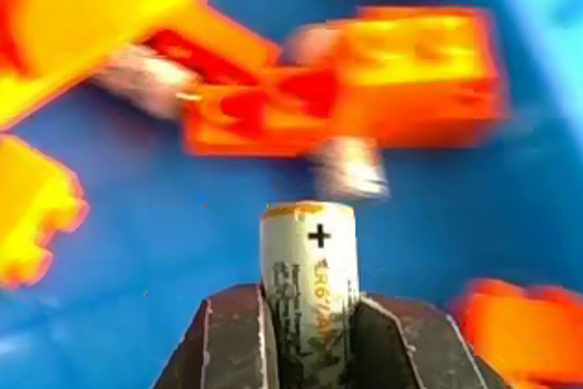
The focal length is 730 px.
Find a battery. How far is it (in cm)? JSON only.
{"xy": [158, 84], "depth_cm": 17.8}
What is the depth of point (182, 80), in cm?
17.9
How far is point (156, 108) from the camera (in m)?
0.18
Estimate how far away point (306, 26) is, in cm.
19.8
